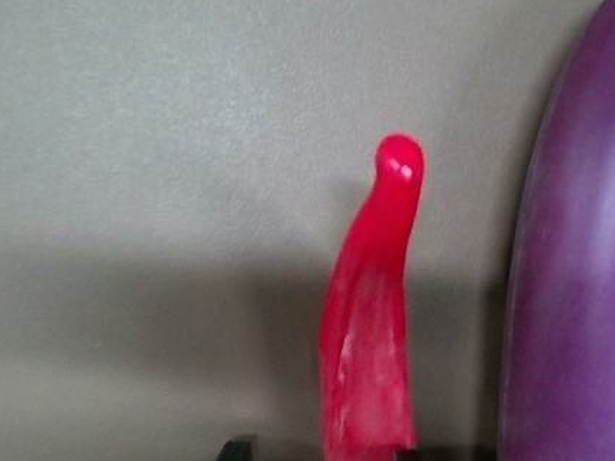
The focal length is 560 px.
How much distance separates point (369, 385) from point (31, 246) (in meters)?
0.095

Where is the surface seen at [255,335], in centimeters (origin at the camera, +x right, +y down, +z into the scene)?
(-1.4, 3.0, 15.9)

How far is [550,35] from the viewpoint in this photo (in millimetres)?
165

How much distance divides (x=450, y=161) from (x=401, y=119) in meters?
0.019

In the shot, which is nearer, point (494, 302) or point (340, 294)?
point (340, 294)

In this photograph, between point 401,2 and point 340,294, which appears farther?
point 401,2

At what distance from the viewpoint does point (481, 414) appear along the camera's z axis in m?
0.167

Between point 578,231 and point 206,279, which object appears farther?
point 206,279

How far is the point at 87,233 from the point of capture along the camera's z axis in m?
0.153

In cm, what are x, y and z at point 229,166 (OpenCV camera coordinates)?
(-2.1, -1.7, 15.6)

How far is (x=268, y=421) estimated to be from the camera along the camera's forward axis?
0.524 ft

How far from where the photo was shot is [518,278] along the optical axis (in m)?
0.147

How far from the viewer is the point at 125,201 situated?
15.4 centimetres

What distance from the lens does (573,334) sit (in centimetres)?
13.5

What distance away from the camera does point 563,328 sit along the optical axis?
0.136 m

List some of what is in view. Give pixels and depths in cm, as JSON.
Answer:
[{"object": "chili", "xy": [366, 331], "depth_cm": 13.8}, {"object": "eggplant", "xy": [598, 257], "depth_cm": 13.3}]

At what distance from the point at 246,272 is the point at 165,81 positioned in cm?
5.5

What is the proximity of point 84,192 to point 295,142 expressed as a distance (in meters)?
0.057
